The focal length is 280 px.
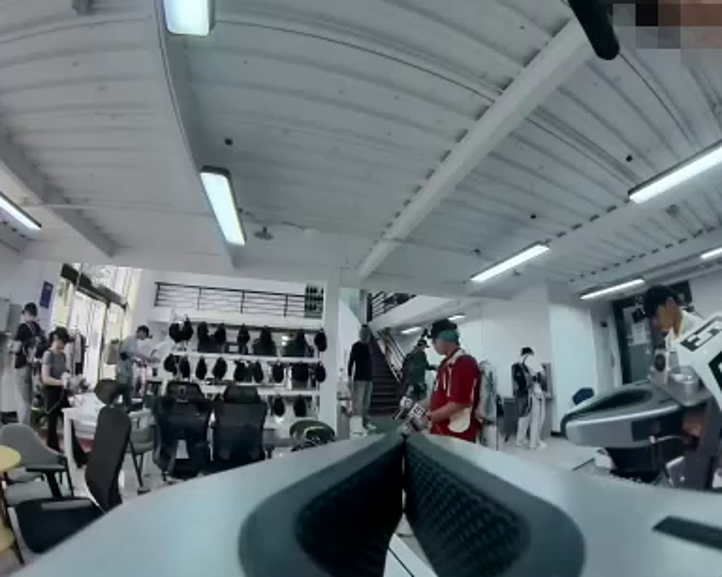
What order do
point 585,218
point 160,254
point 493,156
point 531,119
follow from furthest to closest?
point 160,254 > point 585,218 > point 493,156 > point 531,119

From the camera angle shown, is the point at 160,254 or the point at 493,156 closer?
the point at 493,156

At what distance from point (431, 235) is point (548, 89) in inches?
90.33

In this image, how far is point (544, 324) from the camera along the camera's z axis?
4413 millimetres

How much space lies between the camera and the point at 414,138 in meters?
1.926

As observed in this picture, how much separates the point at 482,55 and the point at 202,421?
10.964 ft

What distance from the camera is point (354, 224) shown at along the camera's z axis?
323.9 cm

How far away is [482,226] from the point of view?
3101 mm

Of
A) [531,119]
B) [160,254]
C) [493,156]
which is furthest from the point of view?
[160,254]

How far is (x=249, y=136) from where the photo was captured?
1.946 metres

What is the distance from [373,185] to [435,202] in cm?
58.4

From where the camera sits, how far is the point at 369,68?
4.633ft

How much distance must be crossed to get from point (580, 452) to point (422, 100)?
4.697 m

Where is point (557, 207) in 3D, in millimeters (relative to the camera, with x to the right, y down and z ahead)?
(2075, -895, 2542)

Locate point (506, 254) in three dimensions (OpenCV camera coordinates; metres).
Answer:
(2.137, -0.517, 3.820)

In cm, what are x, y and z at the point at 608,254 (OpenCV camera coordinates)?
(382.1, -56.9, 342.6)

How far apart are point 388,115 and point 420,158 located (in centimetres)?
50.1

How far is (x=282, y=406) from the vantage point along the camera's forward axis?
3366mm

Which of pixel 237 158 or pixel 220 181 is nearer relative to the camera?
pixel 220 181

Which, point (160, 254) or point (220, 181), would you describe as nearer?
point (220, 181)

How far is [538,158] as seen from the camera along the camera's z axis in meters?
1.936

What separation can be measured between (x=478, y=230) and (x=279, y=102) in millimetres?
2527

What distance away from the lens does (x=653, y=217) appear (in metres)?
2.302
